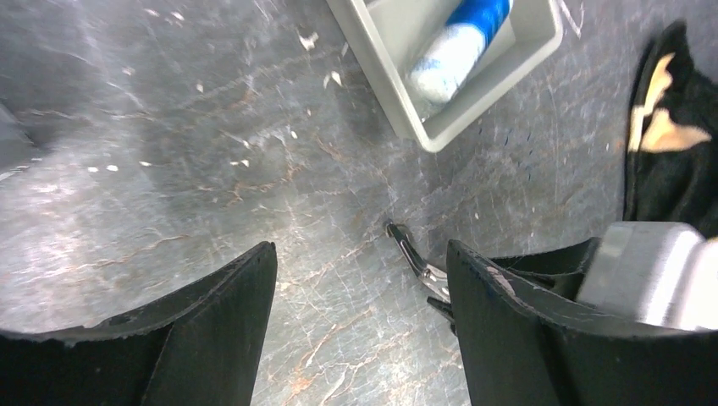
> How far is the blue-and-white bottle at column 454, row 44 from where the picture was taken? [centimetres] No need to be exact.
22 centimetres
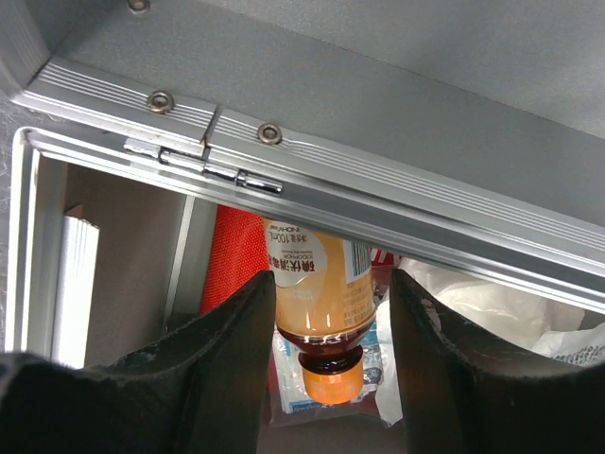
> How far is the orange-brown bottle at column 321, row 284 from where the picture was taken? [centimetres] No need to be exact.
16 centimetres
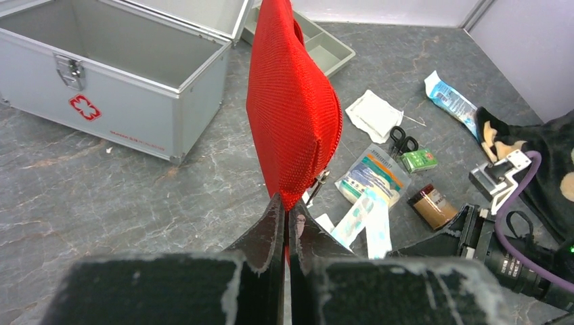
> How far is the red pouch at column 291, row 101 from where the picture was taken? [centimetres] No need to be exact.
12 centimetres
